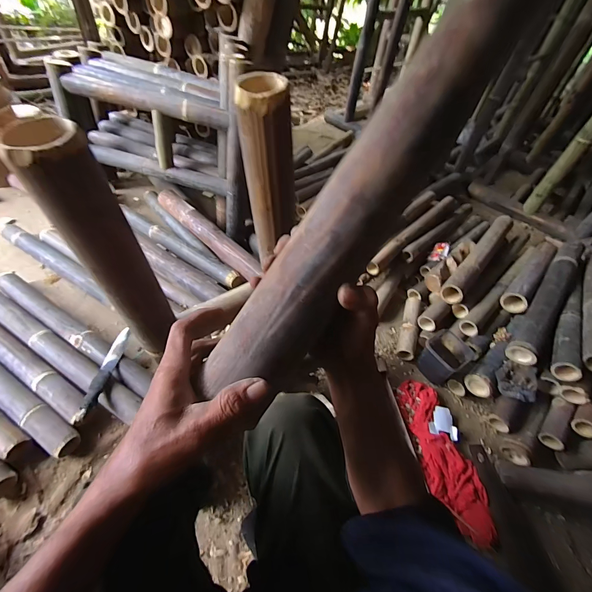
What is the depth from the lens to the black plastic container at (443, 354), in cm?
96.4
